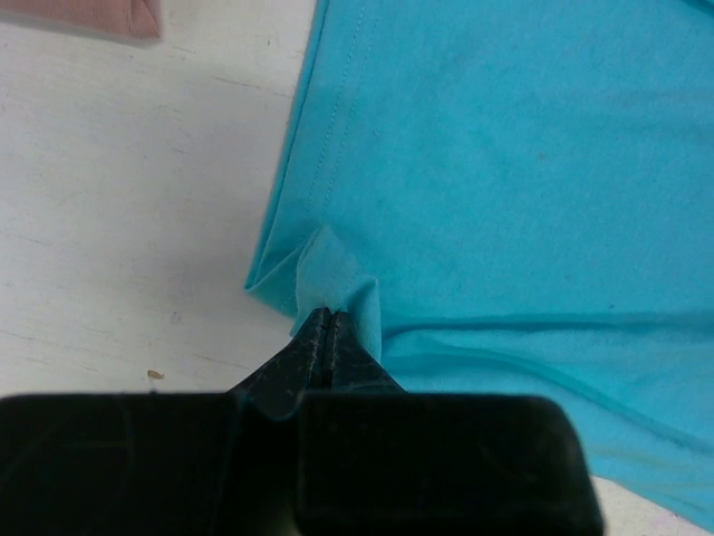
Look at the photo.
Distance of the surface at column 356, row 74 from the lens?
About 6.2 inches
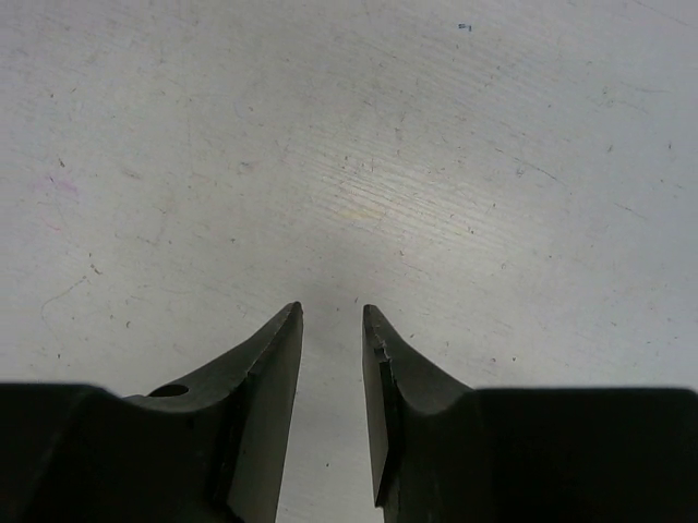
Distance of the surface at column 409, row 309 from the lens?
About 8.8 inches
